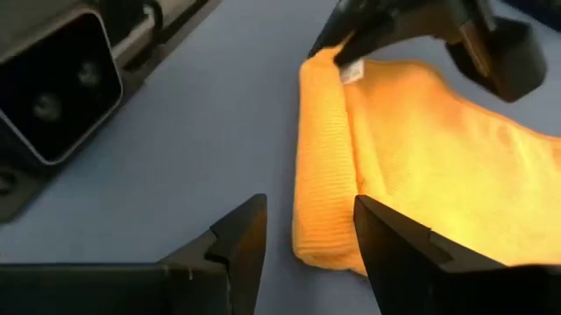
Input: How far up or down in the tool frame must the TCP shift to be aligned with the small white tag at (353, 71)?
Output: 4.4 centimetres up.
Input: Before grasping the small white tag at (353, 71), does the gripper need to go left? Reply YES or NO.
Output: NO.
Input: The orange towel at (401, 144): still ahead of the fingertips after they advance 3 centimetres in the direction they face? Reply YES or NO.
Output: YES.
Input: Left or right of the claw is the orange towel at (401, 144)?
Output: Right.
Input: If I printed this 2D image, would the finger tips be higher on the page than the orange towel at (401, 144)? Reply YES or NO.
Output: NO.
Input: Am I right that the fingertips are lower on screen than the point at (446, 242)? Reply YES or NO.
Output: NO.
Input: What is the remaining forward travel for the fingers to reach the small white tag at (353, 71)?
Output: 10.3 centimetres.
